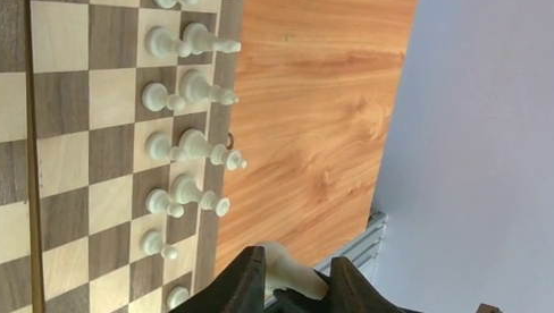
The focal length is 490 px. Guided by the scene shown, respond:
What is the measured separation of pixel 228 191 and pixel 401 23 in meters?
0.323

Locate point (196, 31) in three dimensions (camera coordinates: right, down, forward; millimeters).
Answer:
(-45, -71, 288)

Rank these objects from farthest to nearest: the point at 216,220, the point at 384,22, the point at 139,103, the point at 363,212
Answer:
the point at 363,212 → the point at 384,22 → the point at 216,220 → the point at 139,103

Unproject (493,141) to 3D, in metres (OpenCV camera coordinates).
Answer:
(0.296, -0.021, 0.660)

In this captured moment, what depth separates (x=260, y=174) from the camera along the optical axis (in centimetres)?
44.8

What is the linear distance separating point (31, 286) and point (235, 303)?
202 millimetres

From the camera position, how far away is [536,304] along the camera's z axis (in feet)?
2.189

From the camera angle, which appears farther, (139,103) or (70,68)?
(139,103)

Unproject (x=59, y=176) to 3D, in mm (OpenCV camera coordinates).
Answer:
(-109, 10, 250)

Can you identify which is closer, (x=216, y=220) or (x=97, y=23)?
(x=97, y=23)

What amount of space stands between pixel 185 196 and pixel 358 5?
287mm

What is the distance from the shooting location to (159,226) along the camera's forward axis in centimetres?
32.2

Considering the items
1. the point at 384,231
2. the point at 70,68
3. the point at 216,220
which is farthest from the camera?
the point at 384,231

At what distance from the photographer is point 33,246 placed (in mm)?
249

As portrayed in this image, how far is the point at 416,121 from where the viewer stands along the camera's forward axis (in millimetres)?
722

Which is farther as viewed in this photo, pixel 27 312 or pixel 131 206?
pixel 131 206

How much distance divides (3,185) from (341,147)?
39.3cm

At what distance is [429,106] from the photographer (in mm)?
704

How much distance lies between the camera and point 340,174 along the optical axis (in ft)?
1.931

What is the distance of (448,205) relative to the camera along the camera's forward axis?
2.360 ft

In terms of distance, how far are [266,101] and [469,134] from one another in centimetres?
37.9

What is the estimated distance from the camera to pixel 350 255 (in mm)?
710

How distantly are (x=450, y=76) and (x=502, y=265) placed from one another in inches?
11.15
